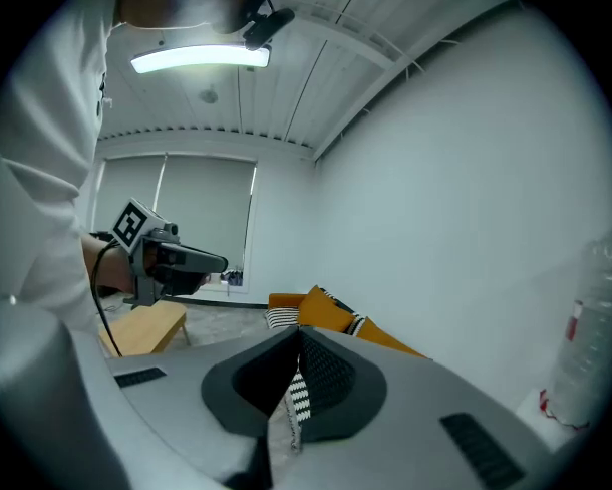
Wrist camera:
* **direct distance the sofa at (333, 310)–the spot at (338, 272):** 0.50 m
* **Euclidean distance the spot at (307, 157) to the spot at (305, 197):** 0.75 m
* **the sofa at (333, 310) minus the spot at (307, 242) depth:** -1.44 m
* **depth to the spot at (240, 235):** 2.48 m
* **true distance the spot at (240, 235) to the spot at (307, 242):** 1.20 m
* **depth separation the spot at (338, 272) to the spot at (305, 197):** 0.98 m
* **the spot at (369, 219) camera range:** 1.32 m
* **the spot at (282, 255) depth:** 2.62 m
